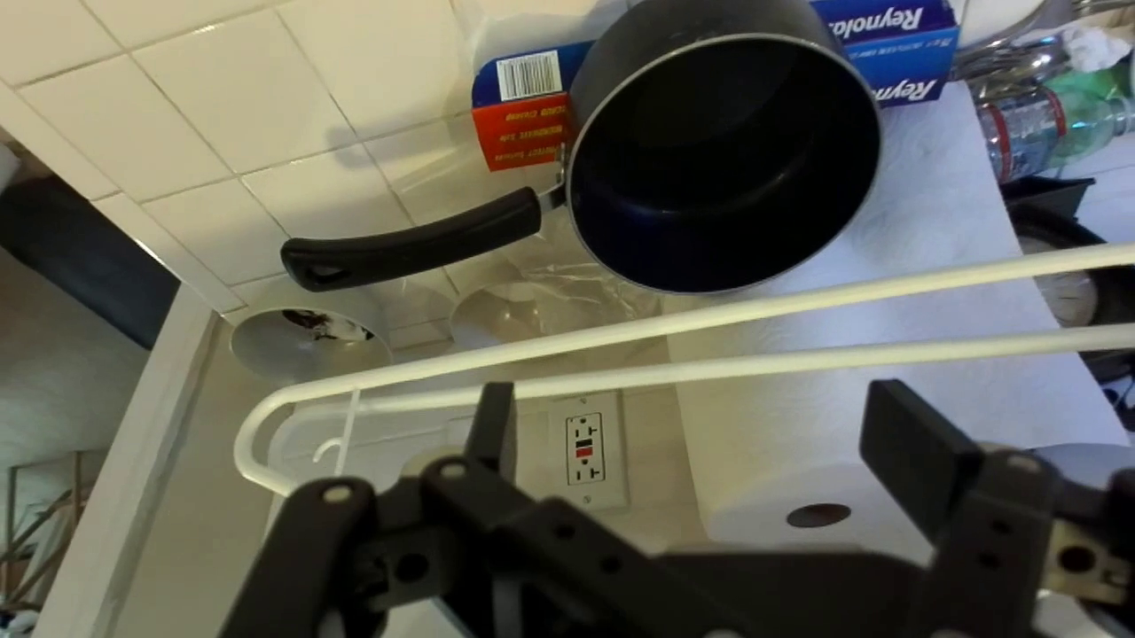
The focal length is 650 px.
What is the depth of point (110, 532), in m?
0.689
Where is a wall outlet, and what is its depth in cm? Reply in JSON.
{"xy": [585, 419], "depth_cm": 61.1}
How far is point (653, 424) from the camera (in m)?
0.594
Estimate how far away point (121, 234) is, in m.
1.853
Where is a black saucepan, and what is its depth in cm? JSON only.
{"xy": [723, 153], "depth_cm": 51.4}
